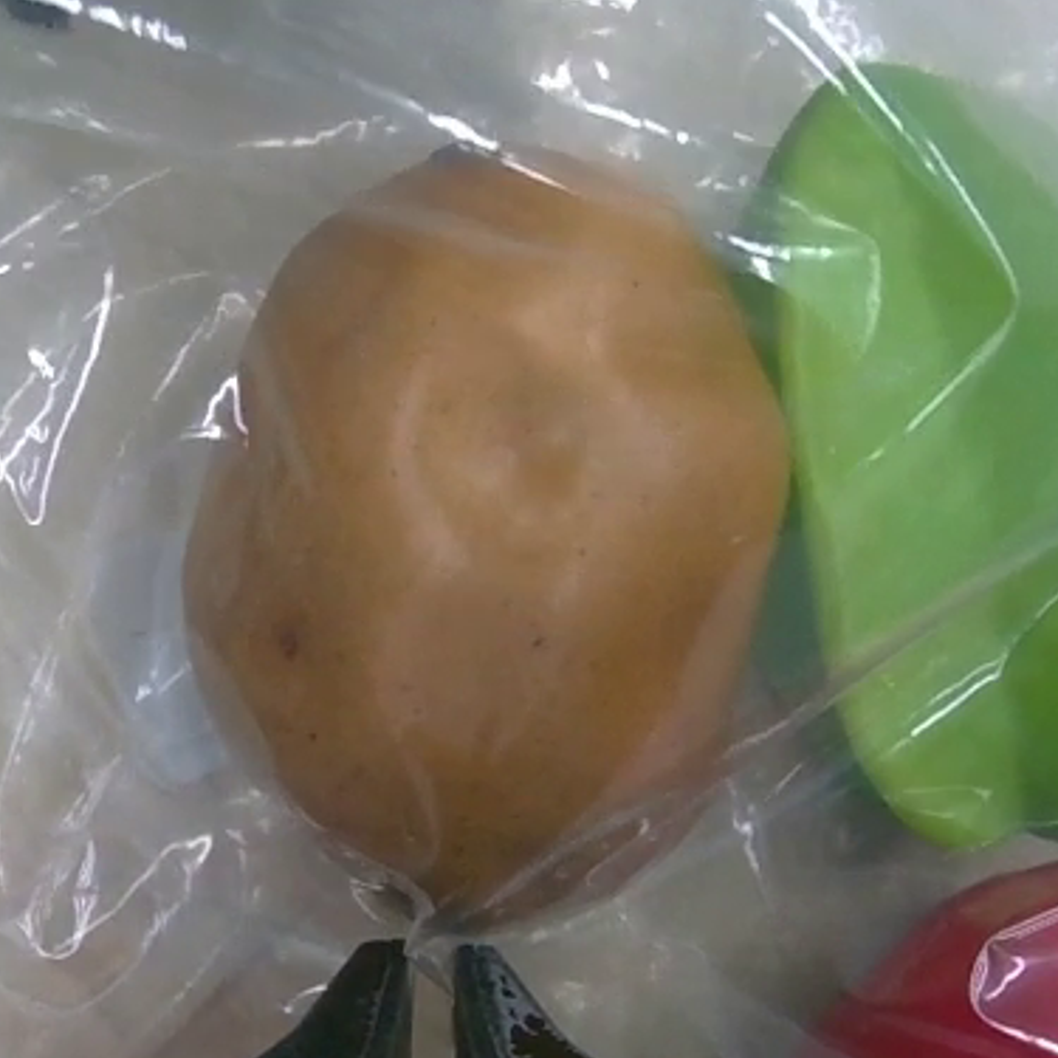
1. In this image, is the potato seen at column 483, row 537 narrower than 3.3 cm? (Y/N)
N.
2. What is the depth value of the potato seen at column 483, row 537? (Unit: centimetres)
Approximately 11.8 cm.
